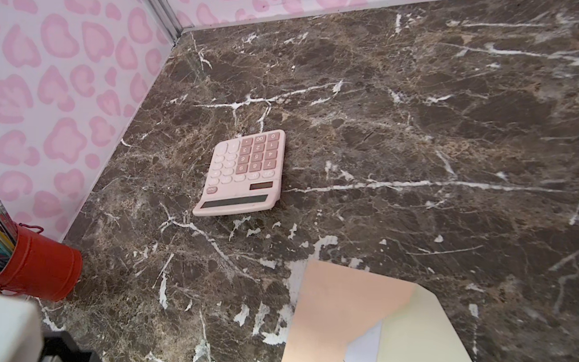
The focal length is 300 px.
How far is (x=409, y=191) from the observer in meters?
0.374

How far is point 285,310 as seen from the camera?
340 millimetres

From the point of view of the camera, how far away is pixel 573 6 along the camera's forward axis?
17.14 inches

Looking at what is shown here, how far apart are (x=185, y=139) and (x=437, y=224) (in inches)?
16.05

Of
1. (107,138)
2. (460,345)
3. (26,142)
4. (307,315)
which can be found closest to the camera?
(460,345)

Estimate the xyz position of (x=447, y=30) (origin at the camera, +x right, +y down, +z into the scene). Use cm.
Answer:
(20.8, -18.9, 47.5)

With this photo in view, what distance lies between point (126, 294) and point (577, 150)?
555 mm

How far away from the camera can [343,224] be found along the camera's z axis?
1.225ft

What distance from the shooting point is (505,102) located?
1.300 ft

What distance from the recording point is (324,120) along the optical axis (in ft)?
1.505

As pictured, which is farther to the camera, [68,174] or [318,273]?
[68,174]

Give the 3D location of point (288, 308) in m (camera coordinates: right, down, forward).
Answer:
(-0.003, 0.139, 0.340)

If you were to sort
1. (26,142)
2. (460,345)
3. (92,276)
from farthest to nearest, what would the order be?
(26,142)
(92,276)
(460,345)

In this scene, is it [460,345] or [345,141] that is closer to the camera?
[460,345]

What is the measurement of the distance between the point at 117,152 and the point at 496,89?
24.38 inches

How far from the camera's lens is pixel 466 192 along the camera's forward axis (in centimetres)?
35.6

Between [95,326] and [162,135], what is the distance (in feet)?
1.099

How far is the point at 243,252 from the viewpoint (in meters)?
0.389

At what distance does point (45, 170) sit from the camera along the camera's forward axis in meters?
0.533

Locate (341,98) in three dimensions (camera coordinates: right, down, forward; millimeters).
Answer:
(70, -111, 472)

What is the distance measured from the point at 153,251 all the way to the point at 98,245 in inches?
5.03

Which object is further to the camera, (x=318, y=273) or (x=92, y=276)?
(x=92, y=276)

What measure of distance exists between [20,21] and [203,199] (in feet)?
1.509
